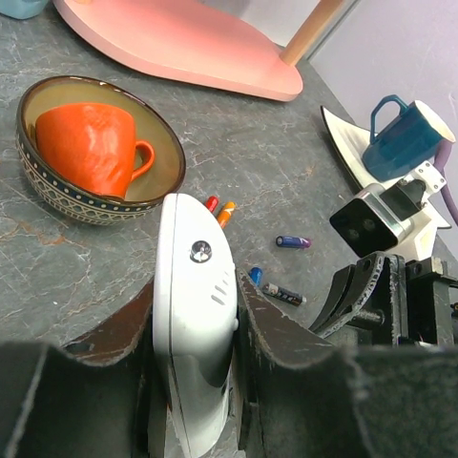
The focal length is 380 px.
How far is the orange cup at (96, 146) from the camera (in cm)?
23.3
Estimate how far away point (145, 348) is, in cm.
7.9
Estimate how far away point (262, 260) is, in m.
0.35
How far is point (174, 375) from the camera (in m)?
0.09
